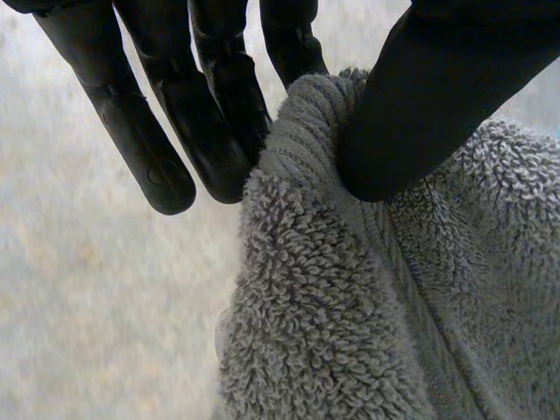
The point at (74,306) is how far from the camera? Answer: 23.8 in
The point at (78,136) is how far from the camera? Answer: 25.2 in
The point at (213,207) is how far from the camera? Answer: 27.4 in
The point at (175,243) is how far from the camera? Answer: 26.3 in
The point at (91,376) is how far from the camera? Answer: 23.7 in
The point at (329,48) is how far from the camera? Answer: 32.1 in
